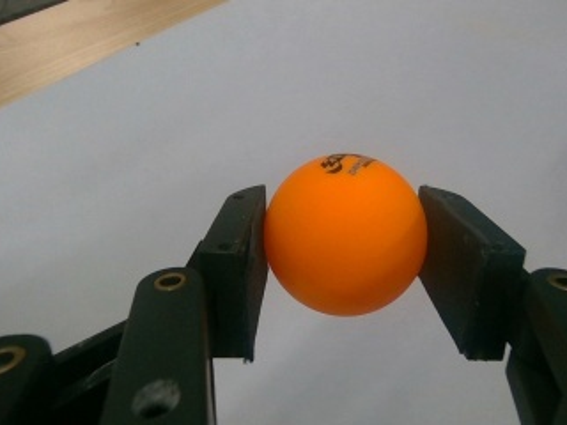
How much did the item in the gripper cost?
The photo can't show what it cost, so I can't tell.
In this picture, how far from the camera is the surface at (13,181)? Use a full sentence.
The surface at (13,181) has a depth from the camera of 23.9 centimetres.
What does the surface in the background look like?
It is a plain, pale grey or white surface with a strip of light wood at the top left.
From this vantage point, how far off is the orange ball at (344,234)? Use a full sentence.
The image puts the orange ball at (344,234) at a depth of 8.5 centimetres.
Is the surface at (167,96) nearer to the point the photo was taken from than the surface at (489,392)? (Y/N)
N
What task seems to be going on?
Gripping an orange ball
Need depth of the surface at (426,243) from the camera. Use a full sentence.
From the viewpoint of this photo, the surface at (426,243) is 9.5 centimetres away.
